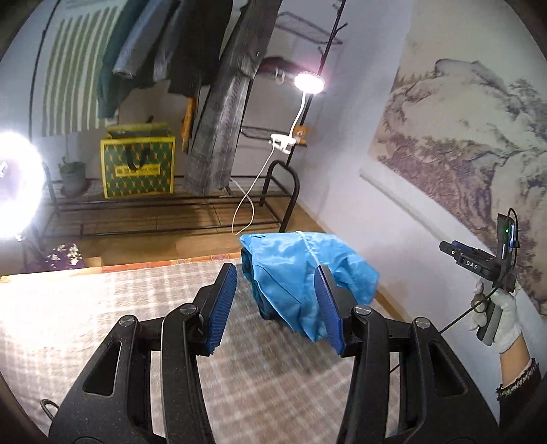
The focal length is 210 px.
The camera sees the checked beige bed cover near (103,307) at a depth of 30.5 centimetres.
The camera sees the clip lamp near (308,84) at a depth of 63.7 centimetres.
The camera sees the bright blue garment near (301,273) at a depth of 42.9 centimetres.
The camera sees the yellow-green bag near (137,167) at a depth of 69.9 centimetres.
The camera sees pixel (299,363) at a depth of 35.6 centimetres.
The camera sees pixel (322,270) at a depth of 10.9 centimetres.
